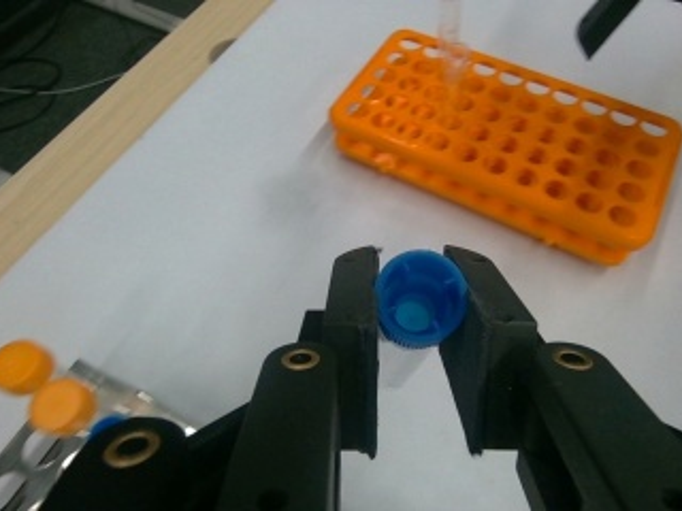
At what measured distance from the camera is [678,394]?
28.2cm

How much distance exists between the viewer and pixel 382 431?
0.287 metres

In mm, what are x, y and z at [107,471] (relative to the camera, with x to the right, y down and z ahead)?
(-27, 25, 55)

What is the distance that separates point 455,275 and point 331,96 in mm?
373

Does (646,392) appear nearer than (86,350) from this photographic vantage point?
Yes

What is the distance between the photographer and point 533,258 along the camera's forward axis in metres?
0.335

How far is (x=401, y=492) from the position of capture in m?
0.269

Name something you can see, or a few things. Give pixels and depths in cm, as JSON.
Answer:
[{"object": "metal rack", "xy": [11, 473], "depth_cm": 22.4}, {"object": "blue-capped tube", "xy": [420, 299], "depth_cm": 9.4}]

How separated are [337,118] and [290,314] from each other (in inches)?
5.94

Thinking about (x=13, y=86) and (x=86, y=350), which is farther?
(x=13, y=86)

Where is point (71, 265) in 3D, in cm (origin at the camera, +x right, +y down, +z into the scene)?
(-20.5, 0.7, 36.3)

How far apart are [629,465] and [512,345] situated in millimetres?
27

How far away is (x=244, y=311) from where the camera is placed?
0.333 meters

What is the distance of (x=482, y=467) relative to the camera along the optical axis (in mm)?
272

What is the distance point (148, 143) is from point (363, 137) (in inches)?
7.84

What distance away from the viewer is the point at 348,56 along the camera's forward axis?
0.453 metres

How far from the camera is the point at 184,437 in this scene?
0.201 ft
